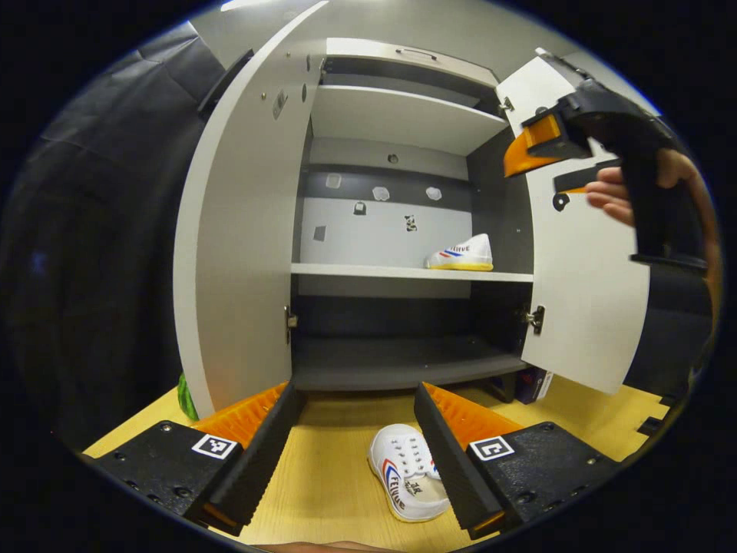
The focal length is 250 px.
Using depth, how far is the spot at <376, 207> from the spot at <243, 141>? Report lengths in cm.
52.3 cm
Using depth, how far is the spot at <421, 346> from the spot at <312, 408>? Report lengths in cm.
27.7 cm
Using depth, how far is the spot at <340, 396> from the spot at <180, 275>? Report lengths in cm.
47.8 cm
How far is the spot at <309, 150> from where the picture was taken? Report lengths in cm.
55.6 cm
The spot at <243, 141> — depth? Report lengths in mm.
119 mm
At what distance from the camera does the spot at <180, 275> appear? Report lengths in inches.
3.5 in
